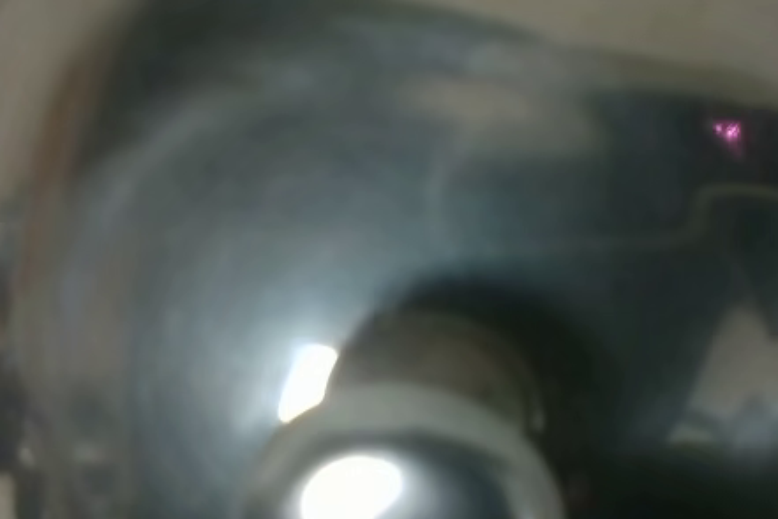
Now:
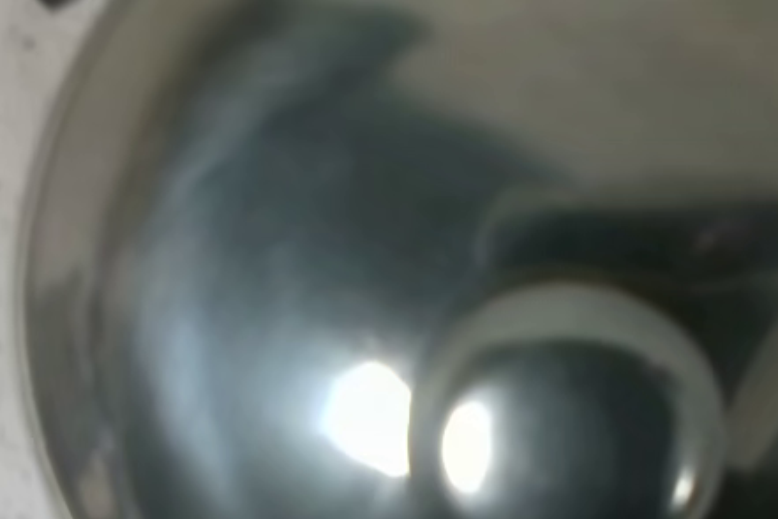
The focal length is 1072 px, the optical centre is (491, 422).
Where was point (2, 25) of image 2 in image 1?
out of view
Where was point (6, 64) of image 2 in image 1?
out of view
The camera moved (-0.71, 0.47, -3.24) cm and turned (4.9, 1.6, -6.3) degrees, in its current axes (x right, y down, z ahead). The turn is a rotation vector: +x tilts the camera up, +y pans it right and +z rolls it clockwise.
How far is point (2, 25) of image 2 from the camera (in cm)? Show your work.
In image 1: out of view, so can't triangulate
Depth by eye ≈ 17.5 cm
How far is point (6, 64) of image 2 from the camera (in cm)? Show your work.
In image 1: out of view, so can't triangulate
Depth by eye ≈ 17.7 cm
